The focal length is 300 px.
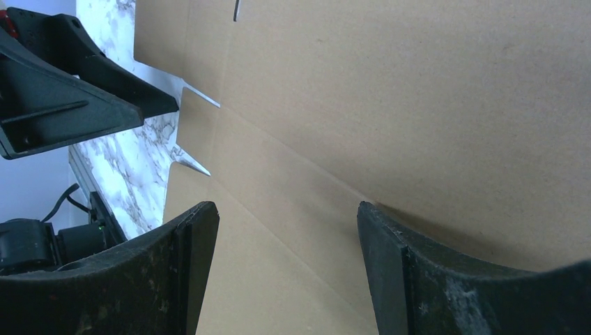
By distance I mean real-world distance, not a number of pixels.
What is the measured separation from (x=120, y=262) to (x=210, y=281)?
22.0 cm

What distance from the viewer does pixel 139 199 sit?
0.387 metres

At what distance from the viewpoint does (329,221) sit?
0.560ft

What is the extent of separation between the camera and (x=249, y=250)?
227 millimetres

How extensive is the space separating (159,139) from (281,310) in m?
0.218

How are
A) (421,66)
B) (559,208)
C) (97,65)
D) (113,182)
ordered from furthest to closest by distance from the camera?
(113,182) > (97,65) > (421,66) > (559,208)

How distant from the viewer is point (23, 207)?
65.2 cm

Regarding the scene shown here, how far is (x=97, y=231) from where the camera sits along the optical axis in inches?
18.50

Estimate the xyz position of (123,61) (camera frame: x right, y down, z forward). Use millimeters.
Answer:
(-217, -135, 372)

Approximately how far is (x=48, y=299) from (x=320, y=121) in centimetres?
13.8

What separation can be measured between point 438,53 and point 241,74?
13.3 cm

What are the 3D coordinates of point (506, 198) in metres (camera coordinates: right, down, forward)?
(0.078, 0.011, 0.111)

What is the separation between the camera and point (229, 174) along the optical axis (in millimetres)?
235

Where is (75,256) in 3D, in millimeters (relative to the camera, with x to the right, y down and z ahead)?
(-324, 127, 436)

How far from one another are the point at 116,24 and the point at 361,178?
0.390 m

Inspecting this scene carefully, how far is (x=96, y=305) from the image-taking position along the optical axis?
0.060 metres

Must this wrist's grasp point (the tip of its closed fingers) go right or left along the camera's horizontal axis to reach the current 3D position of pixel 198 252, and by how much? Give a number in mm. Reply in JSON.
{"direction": "left", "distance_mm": 34}

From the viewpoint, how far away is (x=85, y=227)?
468mm

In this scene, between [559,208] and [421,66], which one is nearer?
[559,208]

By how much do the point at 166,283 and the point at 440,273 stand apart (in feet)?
0.251

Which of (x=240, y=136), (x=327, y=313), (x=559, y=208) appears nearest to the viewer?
(x=559, y=208)

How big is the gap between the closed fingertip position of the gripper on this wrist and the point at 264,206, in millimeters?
63

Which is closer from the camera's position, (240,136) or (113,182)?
(240,136)

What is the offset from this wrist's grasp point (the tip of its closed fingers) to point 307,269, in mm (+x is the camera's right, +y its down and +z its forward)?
(12, 43, 37)

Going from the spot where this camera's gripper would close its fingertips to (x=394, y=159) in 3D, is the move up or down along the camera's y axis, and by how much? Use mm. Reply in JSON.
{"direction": "up", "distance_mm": 23}

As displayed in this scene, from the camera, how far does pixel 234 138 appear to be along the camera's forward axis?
0.225 metres

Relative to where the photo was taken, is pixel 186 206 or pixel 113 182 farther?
pixel 113 182
